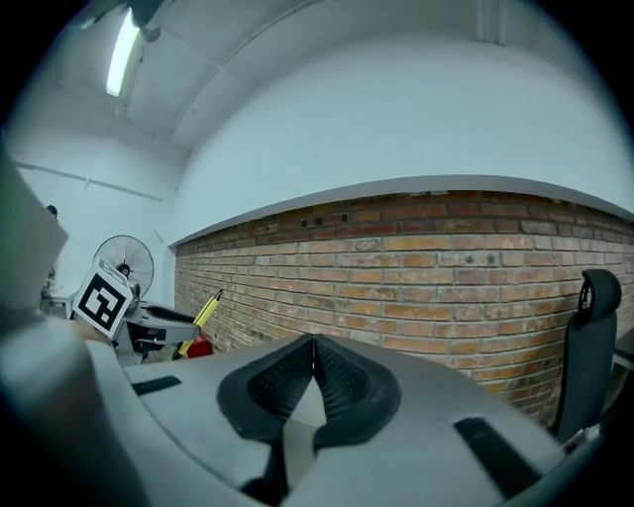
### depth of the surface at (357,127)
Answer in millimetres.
417 millimeters

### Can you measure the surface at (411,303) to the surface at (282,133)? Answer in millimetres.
893 millimeters

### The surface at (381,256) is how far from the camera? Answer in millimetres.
496 millimeters

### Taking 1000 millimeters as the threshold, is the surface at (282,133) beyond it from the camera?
No

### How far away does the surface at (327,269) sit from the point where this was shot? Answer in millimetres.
586 millimeters

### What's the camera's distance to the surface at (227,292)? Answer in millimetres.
890 millimeters

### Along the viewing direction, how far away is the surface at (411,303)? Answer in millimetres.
431 millimeters

